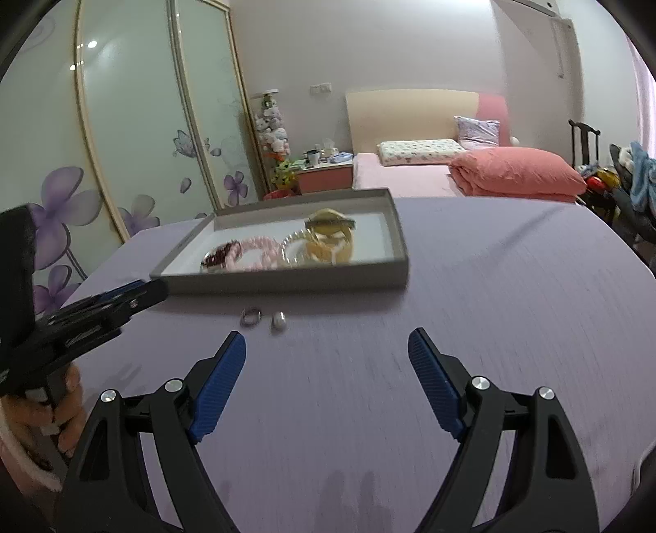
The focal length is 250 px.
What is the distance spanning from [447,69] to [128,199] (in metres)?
2.449

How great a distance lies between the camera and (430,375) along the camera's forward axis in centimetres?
8.7

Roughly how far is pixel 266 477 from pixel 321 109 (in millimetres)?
2311

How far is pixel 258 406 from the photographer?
16.2cm

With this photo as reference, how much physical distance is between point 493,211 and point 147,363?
522mm

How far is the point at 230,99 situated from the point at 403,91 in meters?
1.425

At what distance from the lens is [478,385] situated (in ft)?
0.221

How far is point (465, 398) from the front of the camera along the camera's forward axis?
0.065 m

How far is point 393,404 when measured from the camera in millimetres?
149

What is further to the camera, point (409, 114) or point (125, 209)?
point (409, 114)

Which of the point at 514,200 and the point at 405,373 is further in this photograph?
the point at 514,200

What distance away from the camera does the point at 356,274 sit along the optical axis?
0.236 m

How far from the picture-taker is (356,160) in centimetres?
187.1

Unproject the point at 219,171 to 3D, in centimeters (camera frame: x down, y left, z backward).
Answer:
(-66.6, 75.9, -158.6)

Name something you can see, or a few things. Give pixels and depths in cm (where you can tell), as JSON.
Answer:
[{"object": "silver ring", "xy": [251, 315]}, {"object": "tray", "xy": [286, 282], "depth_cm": 25.3}, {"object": "purple tablecloth", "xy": [472, 295], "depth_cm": 21.6}]

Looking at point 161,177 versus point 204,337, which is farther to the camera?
point 161,177

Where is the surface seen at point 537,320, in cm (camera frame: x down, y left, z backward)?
(5.0, -19.4, -17.0)

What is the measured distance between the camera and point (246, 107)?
186.5 cm
